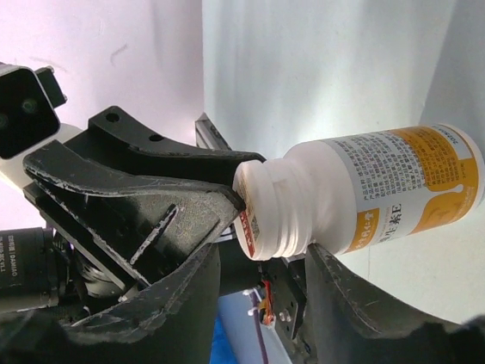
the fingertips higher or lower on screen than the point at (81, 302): Higher.
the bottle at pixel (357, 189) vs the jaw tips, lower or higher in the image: Higher.
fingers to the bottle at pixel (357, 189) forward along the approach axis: 0.6in.
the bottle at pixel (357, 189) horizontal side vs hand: Right.
